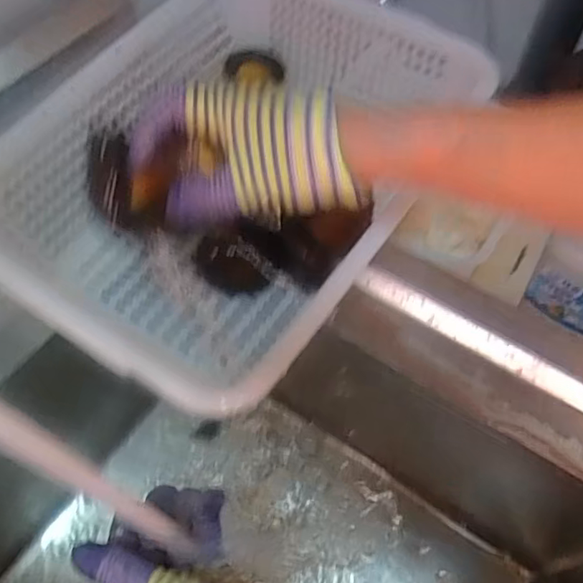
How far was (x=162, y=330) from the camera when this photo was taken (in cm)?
49.4

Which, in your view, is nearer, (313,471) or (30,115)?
(30,115)

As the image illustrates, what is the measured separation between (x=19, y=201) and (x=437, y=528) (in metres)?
0.552

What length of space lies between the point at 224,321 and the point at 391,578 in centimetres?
36.8

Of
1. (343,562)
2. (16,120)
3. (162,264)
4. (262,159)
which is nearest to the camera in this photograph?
(262,159)

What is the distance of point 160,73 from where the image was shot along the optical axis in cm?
54.1

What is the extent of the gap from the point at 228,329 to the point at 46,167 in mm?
203

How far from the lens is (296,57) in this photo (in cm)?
58.3

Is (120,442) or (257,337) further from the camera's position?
(120,442)

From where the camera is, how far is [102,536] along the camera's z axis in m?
0.653

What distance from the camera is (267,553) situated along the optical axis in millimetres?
635

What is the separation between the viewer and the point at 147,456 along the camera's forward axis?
68.4cm

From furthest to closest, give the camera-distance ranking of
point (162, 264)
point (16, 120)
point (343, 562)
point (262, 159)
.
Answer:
point (343, 562) > point (162, 264) > point (16, 120) > point (262, 159)

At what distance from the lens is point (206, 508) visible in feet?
1.245

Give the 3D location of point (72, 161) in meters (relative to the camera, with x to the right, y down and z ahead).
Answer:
(-0.189, -0.111, 0.503)

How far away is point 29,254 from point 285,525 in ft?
1.344

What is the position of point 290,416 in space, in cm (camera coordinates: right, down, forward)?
(-0.1, 16.2, 71.7)

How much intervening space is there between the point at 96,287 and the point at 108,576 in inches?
10.60

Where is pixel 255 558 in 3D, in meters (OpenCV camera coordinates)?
(-0.041, 0.306, 0.631)

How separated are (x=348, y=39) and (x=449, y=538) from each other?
550 millimetres

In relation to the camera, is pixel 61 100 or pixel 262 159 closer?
pixel 262 159

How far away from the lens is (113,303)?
51.0 cm

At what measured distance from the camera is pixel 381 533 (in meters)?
0.640
